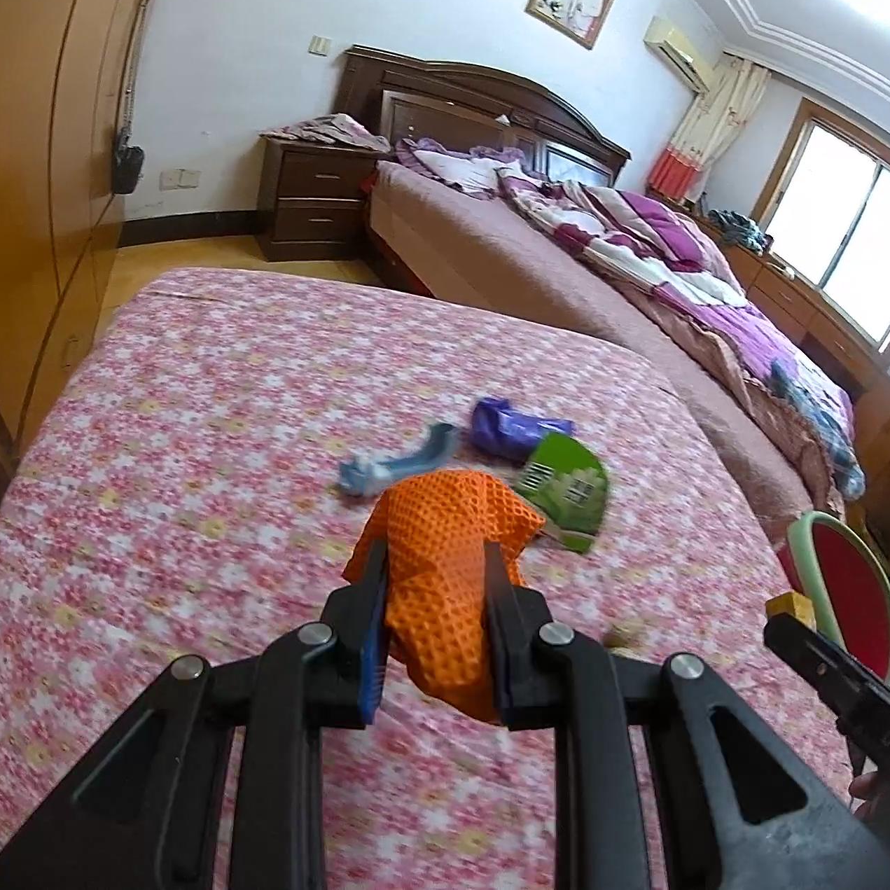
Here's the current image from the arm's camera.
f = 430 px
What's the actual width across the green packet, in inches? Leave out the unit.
2.2
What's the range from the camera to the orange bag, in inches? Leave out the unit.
4.2
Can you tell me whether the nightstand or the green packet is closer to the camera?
green packet
